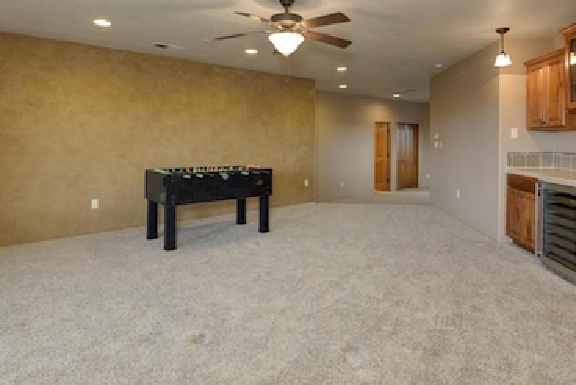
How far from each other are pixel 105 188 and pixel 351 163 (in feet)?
19.0

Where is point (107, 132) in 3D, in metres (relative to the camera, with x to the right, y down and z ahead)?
(-2.41, -0.84, 4.88)

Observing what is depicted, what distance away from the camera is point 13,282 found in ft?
10.9

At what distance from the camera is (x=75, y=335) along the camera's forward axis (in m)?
2.47

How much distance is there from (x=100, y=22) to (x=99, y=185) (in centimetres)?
215

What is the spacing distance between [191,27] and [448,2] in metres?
2.57

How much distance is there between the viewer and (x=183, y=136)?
551 cm

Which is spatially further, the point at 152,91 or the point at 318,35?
the point at 152,91

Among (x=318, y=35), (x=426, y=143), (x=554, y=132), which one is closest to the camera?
(x=318, y=35)

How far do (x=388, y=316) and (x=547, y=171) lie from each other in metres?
2.81

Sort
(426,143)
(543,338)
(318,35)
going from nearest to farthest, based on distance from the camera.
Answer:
1. (543,338)
2. (318,35)
3. (426,143)

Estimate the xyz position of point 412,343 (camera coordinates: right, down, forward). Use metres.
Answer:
(0.75, 0.88, 2.35)

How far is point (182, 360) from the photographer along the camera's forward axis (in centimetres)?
221

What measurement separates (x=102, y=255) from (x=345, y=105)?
21.3ft

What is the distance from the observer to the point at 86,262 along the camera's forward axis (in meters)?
3.85

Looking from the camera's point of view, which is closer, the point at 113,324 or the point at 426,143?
the point at 113,324

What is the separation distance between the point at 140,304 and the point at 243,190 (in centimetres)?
207

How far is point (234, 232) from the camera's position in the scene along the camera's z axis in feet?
16.4

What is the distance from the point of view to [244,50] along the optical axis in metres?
4.79

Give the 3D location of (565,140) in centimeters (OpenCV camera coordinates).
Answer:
(314, -62, 409)

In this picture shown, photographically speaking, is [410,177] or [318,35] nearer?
[318,35]

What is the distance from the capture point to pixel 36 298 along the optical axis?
9.89ft

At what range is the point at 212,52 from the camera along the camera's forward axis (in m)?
4.90
